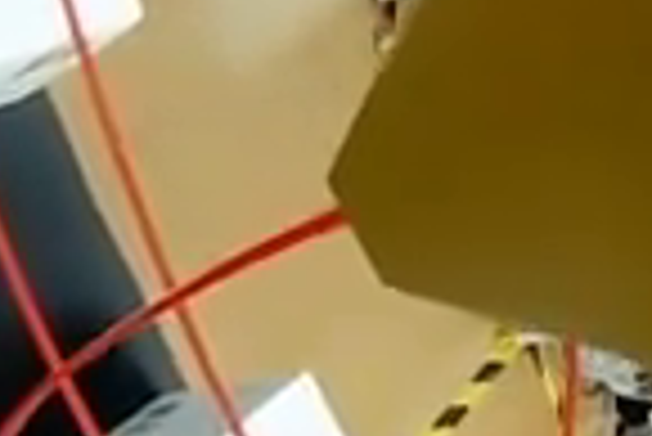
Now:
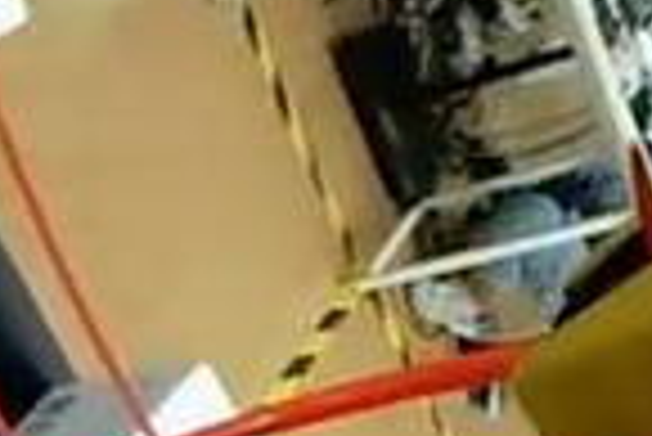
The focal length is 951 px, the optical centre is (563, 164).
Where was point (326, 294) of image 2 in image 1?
[484, 346]
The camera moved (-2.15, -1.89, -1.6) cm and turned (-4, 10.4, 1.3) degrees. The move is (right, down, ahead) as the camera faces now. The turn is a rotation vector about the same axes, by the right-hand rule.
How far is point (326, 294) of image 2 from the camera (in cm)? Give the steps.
In image 1: (484, 346)
Lens distortion: too large to triangulate
Estimated depth ≈ 203.7 cm
